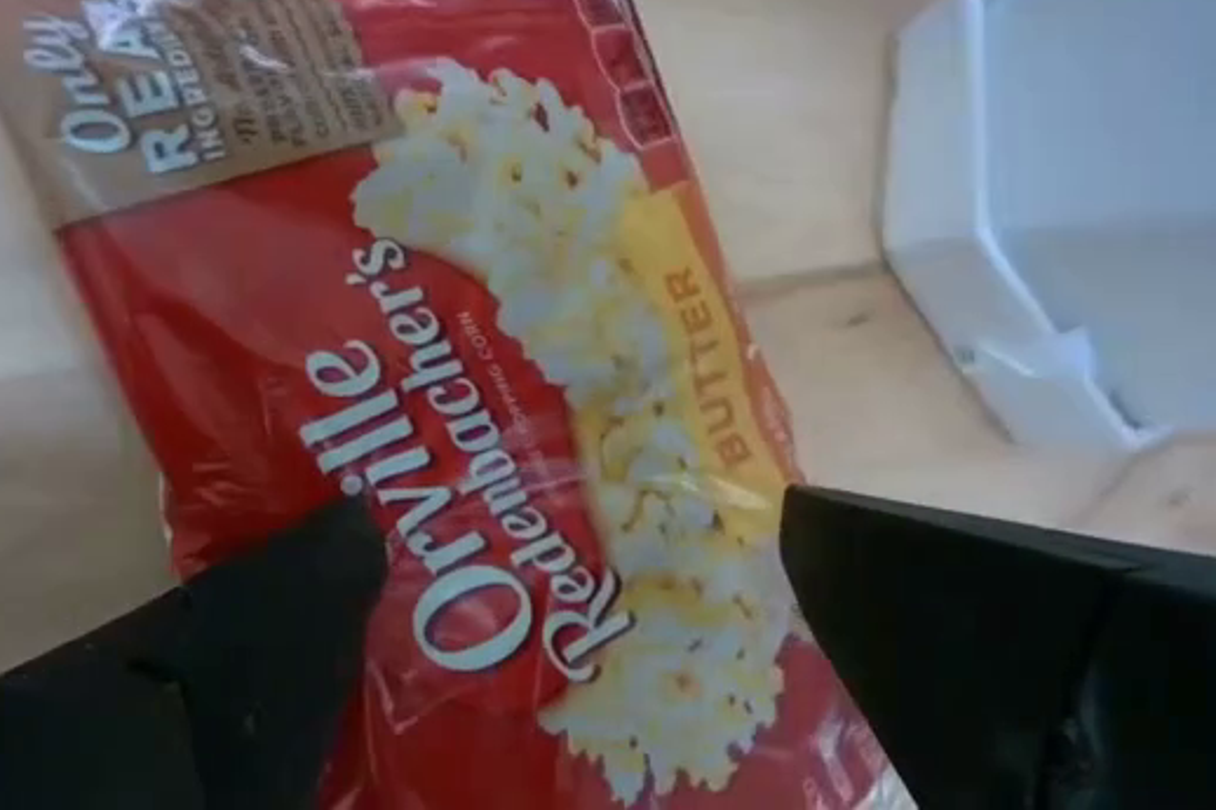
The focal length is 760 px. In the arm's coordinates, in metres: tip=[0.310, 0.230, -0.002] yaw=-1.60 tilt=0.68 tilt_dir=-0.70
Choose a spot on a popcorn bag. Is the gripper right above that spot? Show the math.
Popcorn bag: pixel (355, 153)
Where the gripper would land: (569, 527)
Offset right in the image ≈ -0.033 m
Offset up in the image ≈ 0.049 m
Image right, in the arm's axes = (cos(yaw), sin(yaw)) = (cos(-1.60), sin(-1.60)) = (-0.029, -1.000)
Image up, in the arm's axes = (-sin(yaw), cos(yaw)) = (1.000, -0.029)
Move = offset right × image right + offset up × image up = -0.033 × (-0.029, -1.000) + 0.049 × (1.000, -0.029) = (0.050, 0.032) m
Goal = tip + move = (0.310, 0.230) + (0.050, 0.032) = (0.360, 0.262) m
Length of the move = √(0.050² + 0.032²) = 0.059 m
Lined up (within 0.02 m)? 0.059 ≥ 0.02, so no
